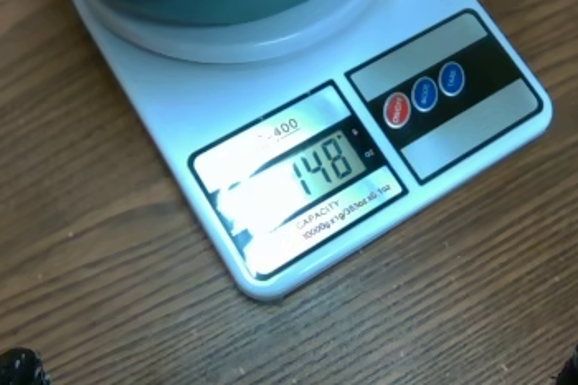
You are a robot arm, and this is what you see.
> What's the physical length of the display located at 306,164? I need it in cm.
5.6
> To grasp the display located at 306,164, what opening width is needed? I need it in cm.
2.1
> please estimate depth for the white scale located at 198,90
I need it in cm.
21.5
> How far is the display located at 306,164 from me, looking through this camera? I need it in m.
0.208
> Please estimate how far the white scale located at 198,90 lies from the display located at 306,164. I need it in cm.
5.3
